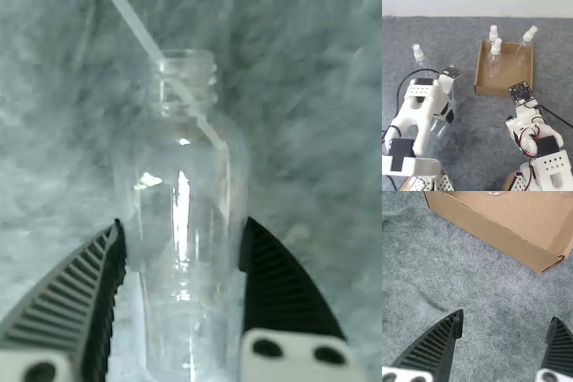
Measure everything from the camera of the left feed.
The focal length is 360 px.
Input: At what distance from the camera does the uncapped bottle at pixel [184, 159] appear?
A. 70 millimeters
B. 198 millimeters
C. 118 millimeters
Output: C
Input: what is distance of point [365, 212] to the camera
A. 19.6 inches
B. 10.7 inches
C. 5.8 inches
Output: C
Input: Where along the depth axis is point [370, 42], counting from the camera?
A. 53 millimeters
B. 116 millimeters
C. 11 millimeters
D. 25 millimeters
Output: B
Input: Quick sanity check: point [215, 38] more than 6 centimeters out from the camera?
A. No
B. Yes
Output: B
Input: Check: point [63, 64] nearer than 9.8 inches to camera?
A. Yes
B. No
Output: A
